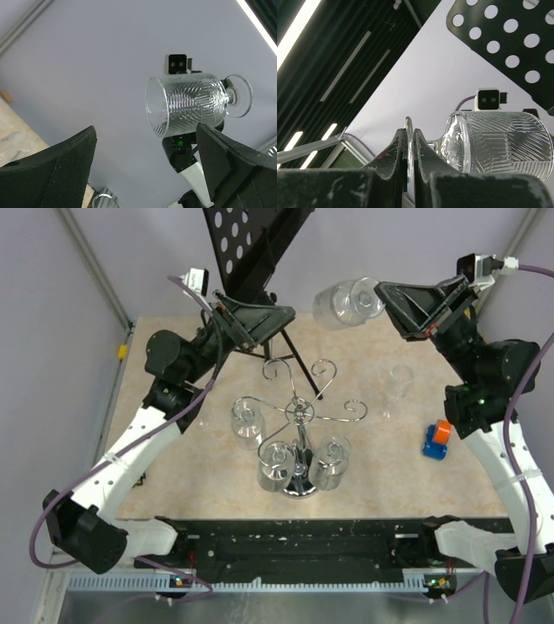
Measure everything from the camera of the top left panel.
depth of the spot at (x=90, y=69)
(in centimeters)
78.8 centimetres.
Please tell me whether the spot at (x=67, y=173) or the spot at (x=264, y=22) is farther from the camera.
The spot at (x=264, y=22).
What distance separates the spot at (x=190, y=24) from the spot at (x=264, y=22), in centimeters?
237.4 centimetres.
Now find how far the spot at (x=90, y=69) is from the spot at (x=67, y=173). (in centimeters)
73.4 centimetres.
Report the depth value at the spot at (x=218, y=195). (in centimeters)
10.2 centimetres.
